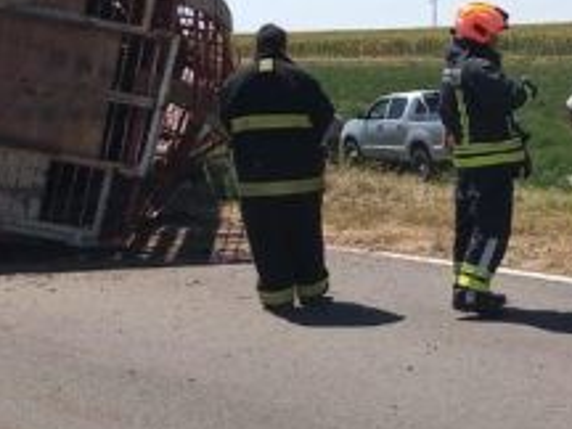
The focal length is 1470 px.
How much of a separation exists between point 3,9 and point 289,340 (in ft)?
13.1

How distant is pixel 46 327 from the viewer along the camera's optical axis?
8020mm

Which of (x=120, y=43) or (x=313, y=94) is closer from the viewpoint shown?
(x=313, y=94)

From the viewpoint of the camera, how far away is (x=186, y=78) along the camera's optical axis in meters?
12.5

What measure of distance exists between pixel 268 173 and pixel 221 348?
134 centimetres

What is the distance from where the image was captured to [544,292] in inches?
347

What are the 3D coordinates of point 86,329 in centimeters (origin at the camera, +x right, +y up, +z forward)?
(-105, -61, 790)

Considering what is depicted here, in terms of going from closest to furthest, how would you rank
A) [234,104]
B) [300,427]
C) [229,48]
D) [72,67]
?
[300,427]
[234,104]
[72,67]
[229,48]

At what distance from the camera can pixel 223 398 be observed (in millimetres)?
6263

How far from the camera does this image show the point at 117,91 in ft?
34.7

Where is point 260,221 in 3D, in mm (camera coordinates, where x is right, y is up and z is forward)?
(-137, -35, 8282)

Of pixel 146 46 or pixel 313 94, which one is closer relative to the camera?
pixel 313 94

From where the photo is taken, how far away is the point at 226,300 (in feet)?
28.8

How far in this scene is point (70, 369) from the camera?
6.93 m

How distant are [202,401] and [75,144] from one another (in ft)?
15.4

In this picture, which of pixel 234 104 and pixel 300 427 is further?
pixel 234 104

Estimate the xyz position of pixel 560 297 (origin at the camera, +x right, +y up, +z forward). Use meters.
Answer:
(1.62, -0.49, 8.59)

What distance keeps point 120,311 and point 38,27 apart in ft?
9.05

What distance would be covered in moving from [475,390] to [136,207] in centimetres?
527

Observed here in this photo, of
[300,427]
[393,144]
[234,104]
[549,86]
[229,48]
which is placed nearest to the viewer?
[300,427]

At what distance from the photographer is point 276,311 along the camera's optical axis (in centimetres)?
834

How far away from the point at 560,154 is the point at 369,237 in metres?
11.4

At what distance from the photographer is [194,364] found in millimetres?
6962
